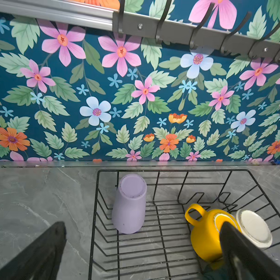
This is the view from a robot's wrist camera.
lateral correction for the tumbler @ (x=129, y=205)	left
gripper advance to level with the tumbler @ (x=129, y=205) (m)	0.17
